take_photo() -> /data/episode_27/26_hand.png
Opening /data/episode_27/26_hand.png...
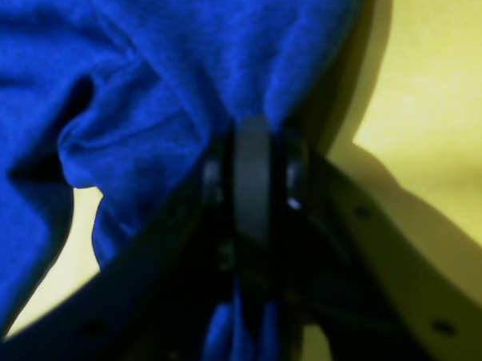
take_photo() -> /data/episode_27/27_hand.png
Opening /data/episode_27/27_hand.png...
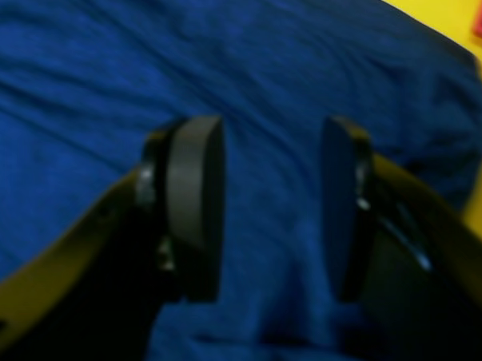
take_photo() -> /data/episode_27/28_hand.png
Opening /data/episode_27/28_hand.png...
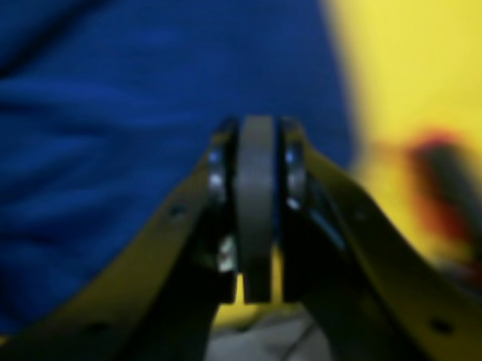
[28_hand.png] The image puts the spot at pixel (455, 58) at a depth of 0.210 metres.
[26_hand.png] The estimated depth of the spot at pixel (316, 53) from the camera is 0.096 metres.
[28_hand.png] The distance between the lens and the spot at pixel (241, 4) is 0.208 metres.
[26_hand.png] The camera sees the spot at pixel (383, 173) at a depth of 0.097 metres.
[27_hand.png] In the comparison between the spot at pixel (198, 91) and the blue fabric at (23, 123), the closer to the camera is the spot at pixel (198, 91).
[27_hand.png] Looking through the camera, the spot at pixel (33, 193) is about 0.276 metres away.
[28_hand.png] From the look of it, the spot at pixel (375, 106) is 0.210 metres from the camera.
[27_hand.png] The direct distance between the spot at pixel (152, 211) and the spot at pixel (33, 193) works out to 0.214 metres.
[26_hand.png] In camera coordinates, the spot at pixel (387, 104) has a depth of 0.095 metres.
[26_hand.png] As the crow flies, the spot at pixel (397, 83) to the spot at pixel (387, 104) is 0.005 metres.
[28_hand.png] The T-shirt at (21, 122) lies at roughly 0.214 metres from the camera.
